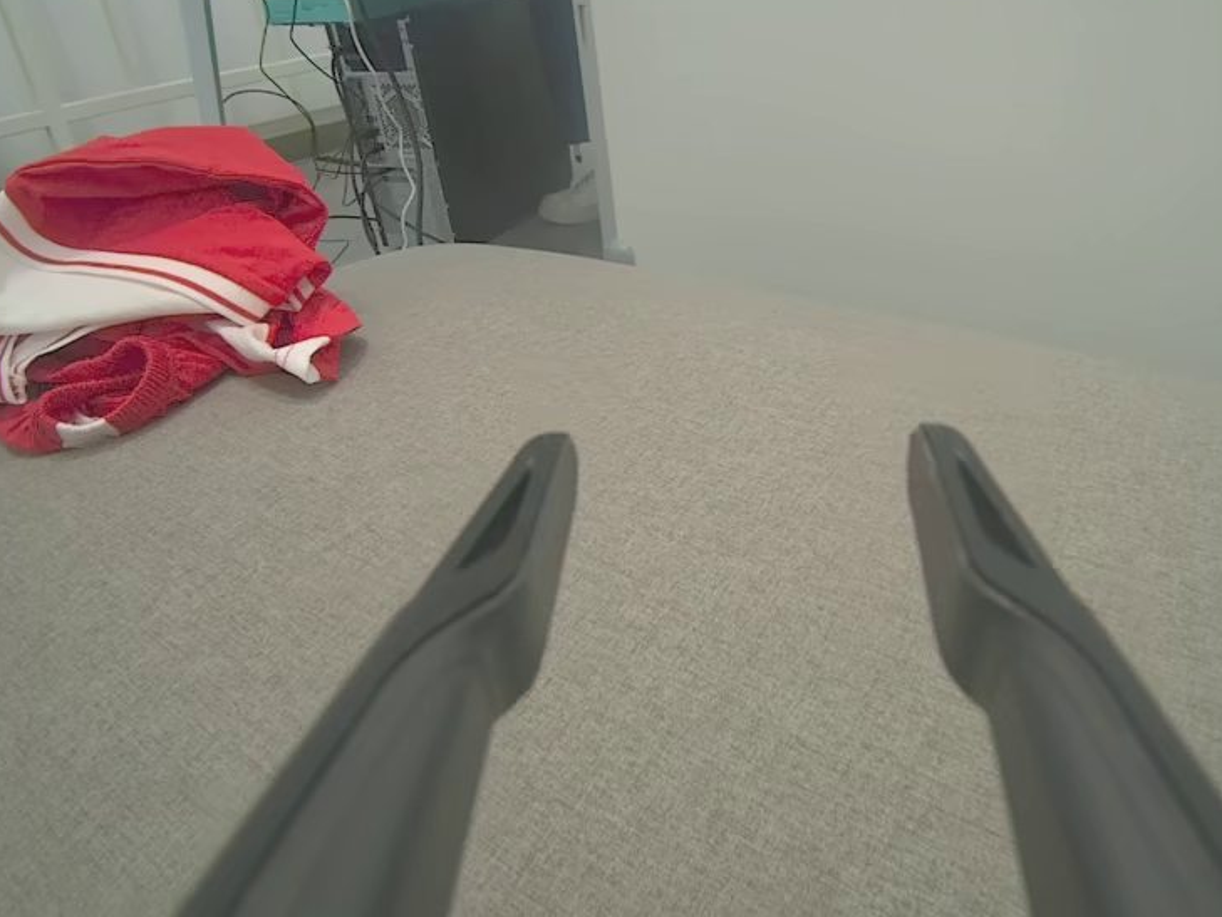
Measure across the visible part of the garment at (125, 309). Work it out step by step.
Actual size ≈ 14.4 cm
Edge pixels: (82, 146), (154, 417)
Size in pixels = sqrt((154 - 82)^2 + (417 - 146)^2) = 280 px
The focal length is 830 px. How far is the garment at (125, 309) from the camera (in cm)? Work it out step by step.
Depth = focal length * actual size / size in pixels = 830 * 14.4 / 280 = 42.7 cm
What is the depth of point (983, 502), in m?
0.093
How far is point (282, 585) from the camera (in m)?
0.307
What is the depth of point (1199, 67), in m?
0.615
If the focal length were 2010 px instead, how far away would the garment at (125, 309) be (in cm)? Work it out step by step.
Depth = focal length * actual size / size in pixels = 2010 * 14.4 / 280 = 103.4 cm
